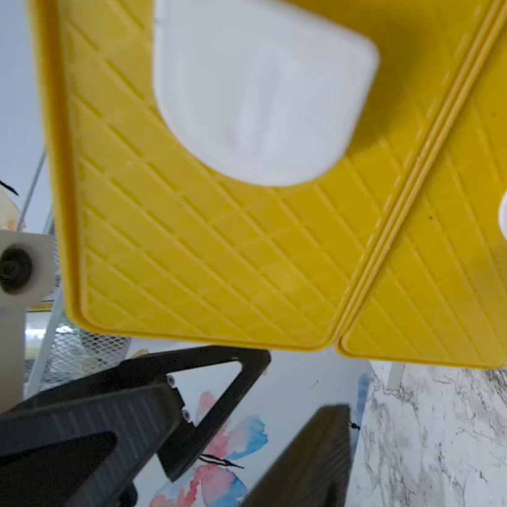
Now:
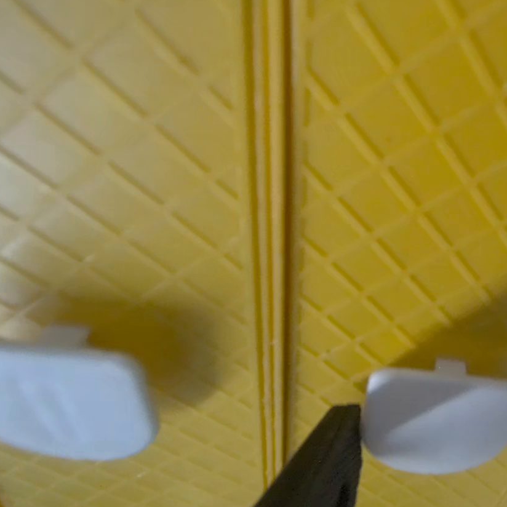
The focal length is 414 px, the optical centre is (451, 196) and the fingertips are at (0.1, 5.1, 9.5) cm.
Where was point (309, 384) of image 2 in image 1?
[456, 154]
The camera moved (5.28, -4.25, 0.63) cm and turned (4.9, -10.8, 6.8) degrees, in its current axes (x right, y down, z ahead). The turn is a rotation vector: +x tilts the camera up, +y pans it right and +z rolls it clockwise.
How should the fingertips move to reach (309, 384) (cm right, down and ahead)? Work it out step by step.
In image 1: (456, 154)
Lens distortion: small
Without the rotation = (456, 154) rotated by (-4.9, 10.8, -6.8) degrees = (532, 184)
Parallax in x = 532 - 309 = 223 px
Pixels from centre = 532 - 451 = 81 px
Depth = (focal length · move right - pixels from centre · move ahead) / parallax = (414 · 5.28 - 81 · 0.63) / 223 = (2185.92 - 51.03) / 223 = 2134.89 / 223 = 9.6 cm
Right of the camera ≈ -3.3 cm
Down from the camera ≈ 4.1 cm
From the fingertips = (right, down, depth) - fingertips = (-3.3, 4.1, 9.6) - (0.1, 5.1, 9.5) = (-3.4, -1.0, 0.1) cm
Would closing now pinch that exact spot? maybe
